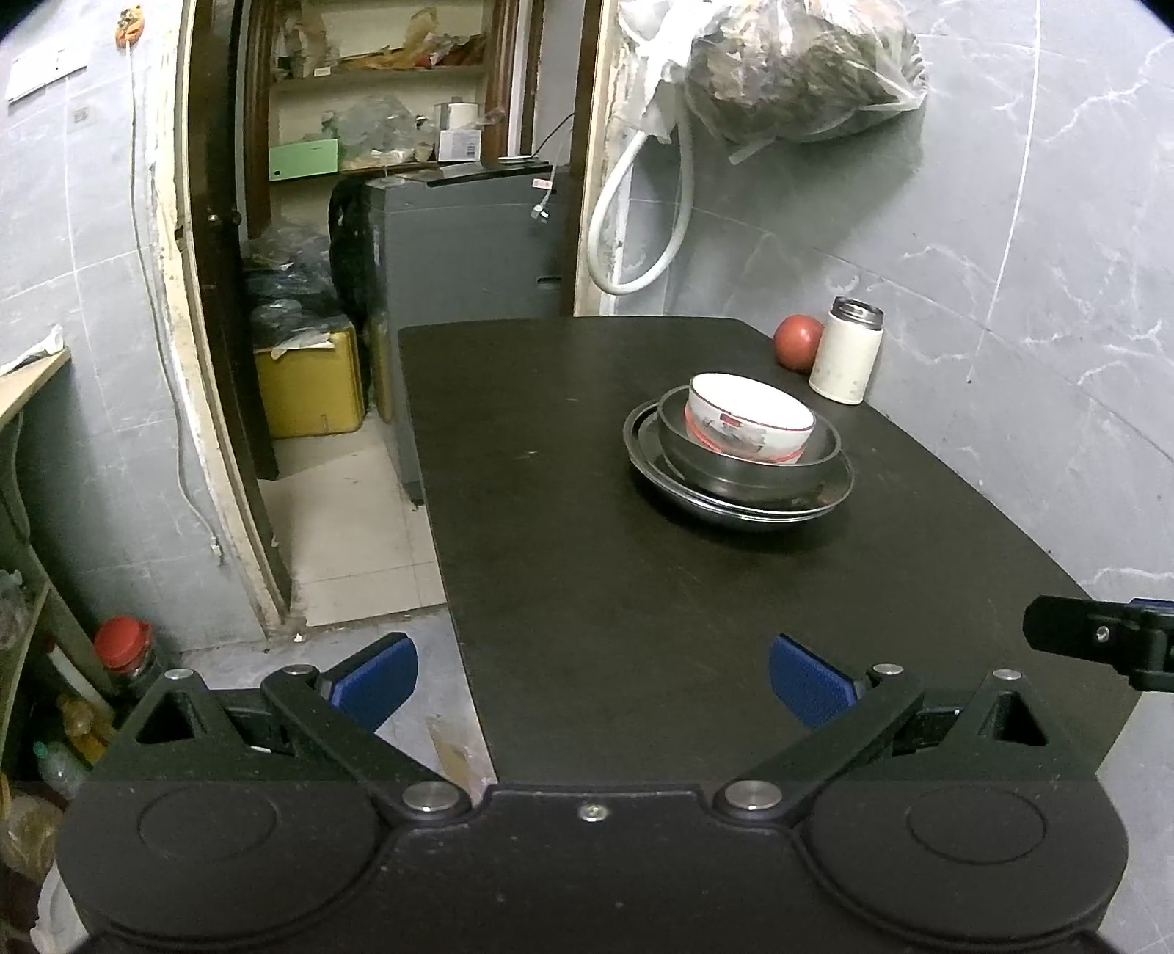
Operator: Which way should the red apple slide to reach the nearer side edge of the photo, left or right?
A) right B) left
Robot: A)
Operator: To centre the red apple by trimming the frame, which side should I trim, left or right?
A) left B) right
Robot: A)
